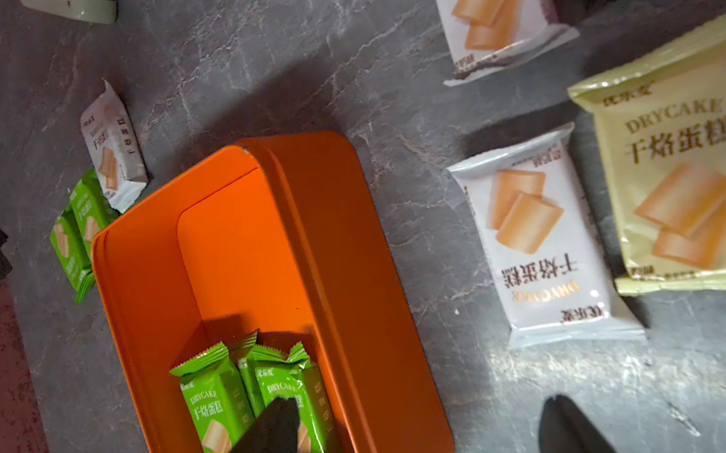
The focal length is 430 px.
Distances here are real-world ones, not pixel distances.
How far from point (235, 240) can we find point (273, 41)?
0.415 ft

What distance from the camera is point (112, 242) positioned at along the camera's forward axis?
30.2cm

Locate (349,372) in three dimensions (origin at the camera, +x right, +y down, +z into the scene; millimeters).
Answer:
(-4, 57, 190)

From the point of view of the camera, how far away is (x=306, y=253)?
0.19 metres

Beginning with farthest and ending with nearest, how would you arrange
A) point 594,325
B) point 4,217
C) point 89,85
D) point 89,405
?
1. point 4,217
2. point 89,405
3. point 89,85
4. point 594,325

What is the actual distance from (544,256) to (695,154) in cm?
6.2

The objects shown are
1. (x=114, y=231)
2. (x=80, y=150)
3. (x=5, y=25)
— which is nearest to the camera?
(x=114, y=231)

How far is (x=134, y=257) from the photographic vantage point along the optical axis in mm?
320

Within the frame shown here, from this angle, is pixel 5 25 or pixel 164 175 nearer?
pixel 164 175

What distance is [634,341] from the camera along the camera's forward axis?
0.539 feet

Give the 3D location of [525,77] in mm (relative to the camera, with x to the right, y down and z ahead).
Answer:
(68, -58, 167)

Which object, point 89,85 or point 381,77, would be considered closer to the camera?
point 381,77

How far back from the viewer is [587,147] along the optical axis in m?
0.16

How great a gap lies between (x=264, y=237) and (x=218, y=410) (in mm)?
109

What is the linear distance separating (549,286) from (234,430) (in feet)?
0.73

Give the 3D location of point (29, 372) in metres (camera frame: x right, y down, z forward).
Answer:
(-0.462, 0.187, 0.683)

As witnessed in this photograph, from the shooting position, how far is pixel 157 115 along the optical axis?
33.7cm

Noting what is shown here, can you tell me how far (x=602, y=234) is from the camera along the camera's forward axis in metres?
0.16

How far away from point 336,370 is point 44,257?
0.49 m

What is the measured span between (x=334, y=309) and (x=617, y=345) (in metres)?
0.12

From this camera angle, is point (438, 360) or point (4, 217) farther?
point (4, 217)

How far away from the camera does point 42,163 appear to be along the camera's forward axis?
0.48 metres

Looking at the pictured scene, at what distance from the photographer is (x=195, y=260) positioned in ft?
1.11
